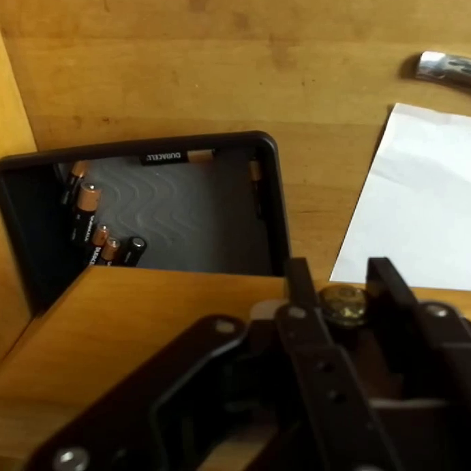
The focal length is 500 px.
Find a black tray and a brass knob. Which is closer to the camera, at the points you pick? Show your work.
Black tray: pixel (132, 146), depth ≈ 27.9 cm
Brass knob: pixel (343, 306), depth ≈ 15.3 cm
Compare the depths: 15.3 < 27.9
Closer: brass knob
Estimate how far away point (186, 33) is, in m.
0.29
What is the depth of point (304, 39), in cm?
28.3
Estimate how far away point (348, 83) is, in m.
0.29
